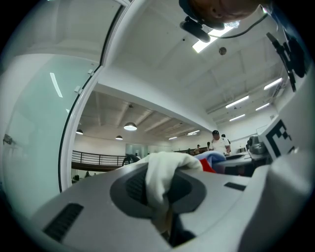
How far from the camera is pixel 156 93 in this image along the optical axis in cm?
171.0

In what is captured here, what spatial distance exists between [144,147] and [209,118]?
19.554 ft

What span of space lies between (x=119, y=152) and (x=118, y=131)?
1.706 meters

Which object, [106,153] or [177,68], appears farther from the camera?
[106,153]

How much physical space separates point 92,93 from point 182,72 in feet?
12.186

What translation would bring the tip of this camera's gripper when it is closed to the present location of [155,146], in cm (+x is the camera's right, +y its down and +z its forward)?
(-17.6, 198.7, 713.0)

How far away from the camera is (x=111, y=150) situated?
5136 millimetres

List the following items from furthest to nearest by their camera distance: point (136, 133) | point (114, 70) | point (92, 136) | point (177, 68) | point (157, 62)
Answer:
1. point (136, 133)
2. point (92, 136)
3. point (177, 68)
4. point (157, 62)
5. point (114, 70)

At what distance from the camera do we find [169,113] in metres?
1.913

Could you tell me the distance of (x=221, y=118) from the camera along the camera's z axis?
5.019 metres

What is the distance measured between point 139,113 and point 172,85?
2891 mm

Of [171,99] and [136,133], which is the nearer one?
[171,99]

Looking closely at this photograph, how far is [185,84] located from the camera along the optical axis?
2.783 m

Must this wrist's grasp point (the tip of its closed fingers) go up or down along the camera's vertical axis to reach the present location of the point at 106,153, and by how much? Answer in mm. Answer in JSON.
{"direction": "down", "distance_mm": 2064}

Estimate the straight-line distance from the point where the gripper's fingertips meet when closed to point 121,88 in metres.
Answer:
1.417

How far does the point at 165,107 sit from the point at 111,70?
1429mm

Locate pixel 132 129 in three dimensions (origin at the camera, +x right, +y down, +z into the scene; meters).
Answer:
(-1.025, 0.129, 2.913)

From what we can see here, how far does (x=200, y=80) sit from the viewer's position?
2503mm

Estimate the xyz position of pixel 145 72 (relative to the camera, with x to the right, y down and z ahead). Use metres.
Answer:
(-0.318, -1.494, 1.774)

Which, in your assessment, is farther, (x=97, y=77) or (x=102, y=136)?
(x=102, y=136)

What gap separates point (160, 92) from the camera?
6.074 feet

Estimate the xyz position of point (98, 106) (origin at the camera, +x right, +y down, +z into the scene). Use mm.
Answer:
(-2902, -981, 3006)

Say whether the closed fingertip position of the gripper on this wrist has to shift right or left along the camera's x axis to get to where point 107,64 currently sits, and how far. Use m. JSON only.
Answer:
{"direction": "left", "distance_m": 0.867}

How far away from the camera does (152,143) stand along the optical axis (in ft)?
23.659

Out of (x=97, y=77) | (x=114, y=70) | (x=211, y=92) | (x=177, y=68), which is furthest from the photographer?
(x=211, y=92)

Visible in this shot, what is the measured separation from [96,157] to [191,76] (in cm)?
759.9

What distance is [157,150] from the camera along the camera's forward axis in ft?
23.572
